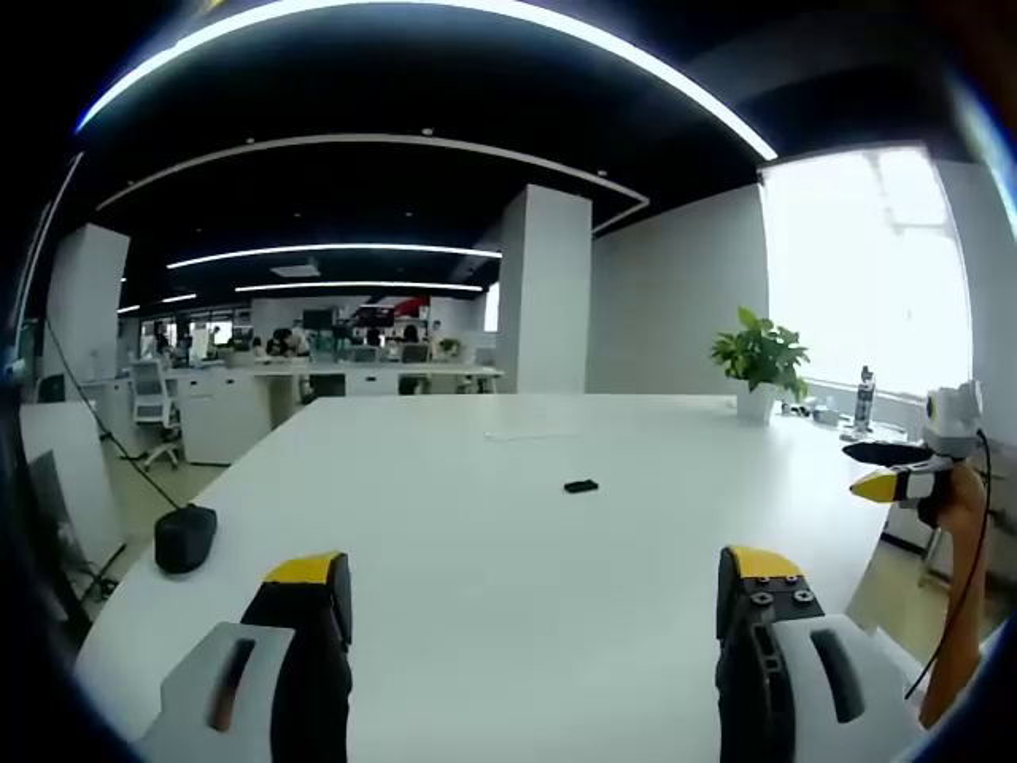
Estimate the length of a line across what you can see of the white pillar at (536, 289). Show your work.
Real size ≈ 88.9 cm
Edge pixels: (502, 288), (589, 292)
Size in pixels = √((589 − 502)² + (292 − 288)²) = 87 px
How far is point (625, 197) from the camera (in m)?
2.98
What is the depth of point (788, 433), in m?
0.73
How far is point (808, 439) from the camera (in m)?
0.66
